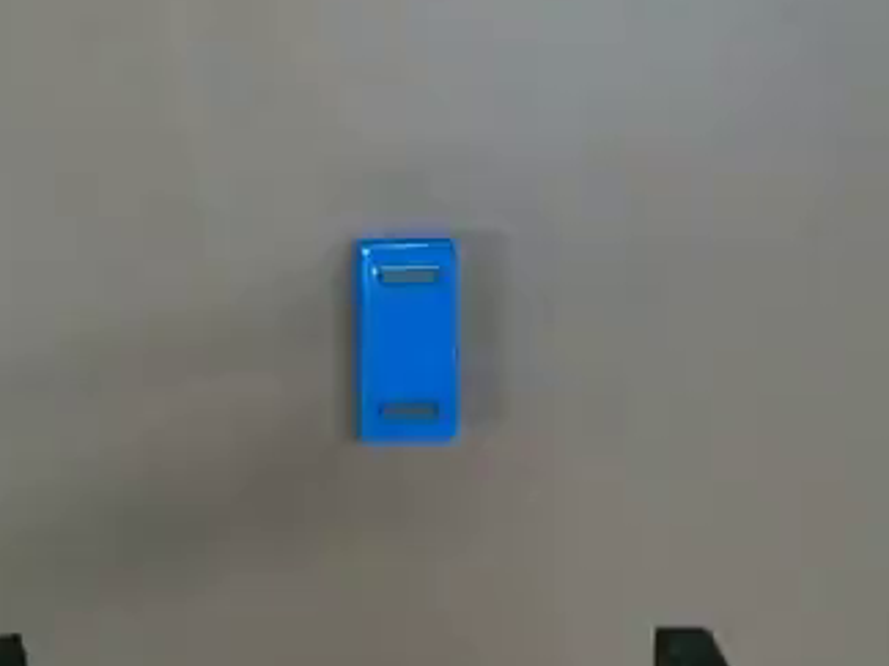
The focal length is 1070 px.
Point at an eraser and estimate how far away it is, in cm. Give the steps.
Location: (407, 335)
Edges: (406, 239), (406, 442)
Size in pixels = 442 − 239 = 203 px
Physical size ≈ 10.8 cm
Distance from the camera = focal length × physical size / size in pixels = 1070 × 10.8 / 203 = 56.9 cm
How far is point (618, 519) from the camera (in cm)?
60.1
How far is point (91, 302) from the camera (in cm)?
59.3
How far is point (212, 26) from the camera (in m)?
0.576
